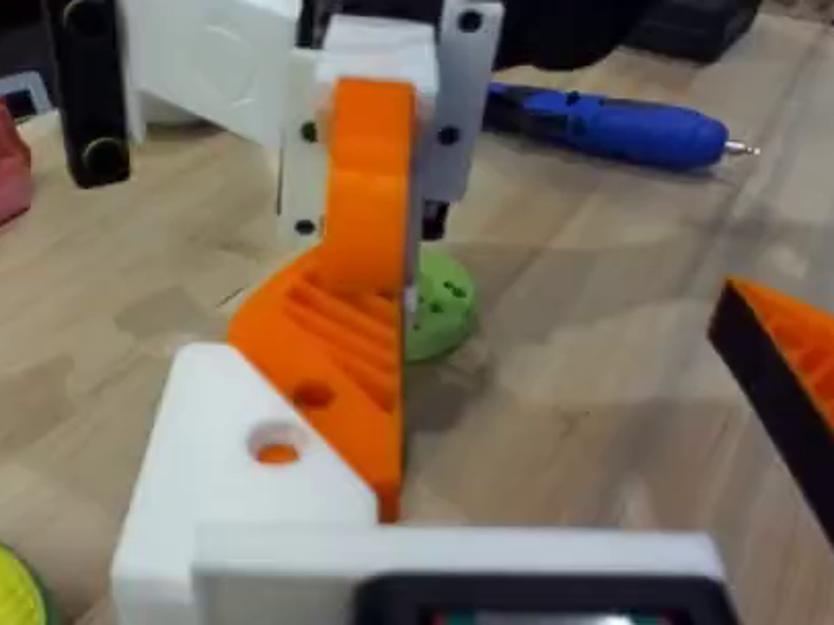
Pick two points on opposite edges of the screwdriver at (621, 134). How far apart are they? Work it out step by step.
Actual size ≈ 4.3 cm
Edges: (617, 159), (627, 102)
Size in the image = √((627 - 617)² + (159 - 102)²) = 58 px
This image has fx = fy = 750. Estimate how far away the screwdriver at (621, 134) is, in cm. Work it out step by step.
Distance = focal length · actual size / size in the image = 750 · 4.3 / 58 = 55.6 cm
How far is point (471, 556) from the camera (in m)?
0.102
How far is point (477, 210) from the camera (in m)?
0.533
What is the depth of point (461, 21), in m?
0.239
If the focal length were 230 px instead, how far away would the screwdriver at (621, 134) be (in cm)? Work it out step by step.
Distance = focal length · actual size / size in the image = 230 · 4.3 / 58 = 17.1 cm
